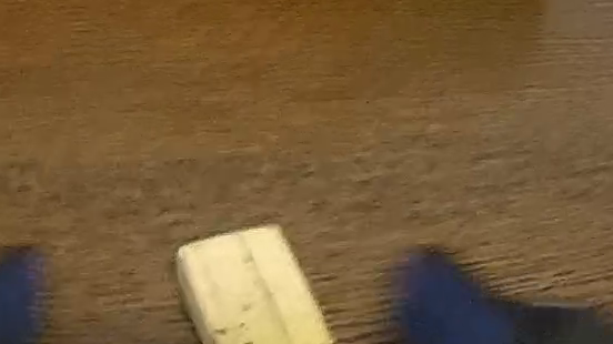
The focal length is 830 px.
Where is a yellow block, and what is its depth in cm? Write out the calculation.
Position in the image: (254, 310)
Opposite edges: (196, 334), (310, 285)
Size in the image = sqrt((310 - 196)^2 + (334 - 285)^2) = 124 px
Physical size ≈ 2.3 cm
Distance = focal length * physical size / size in the image = 830 * 2.3 / 124 = 15.4 cm
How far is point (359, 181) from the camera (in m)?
0.20
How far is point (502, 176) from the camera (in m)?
0.20
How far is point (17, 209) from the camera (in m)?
0.19
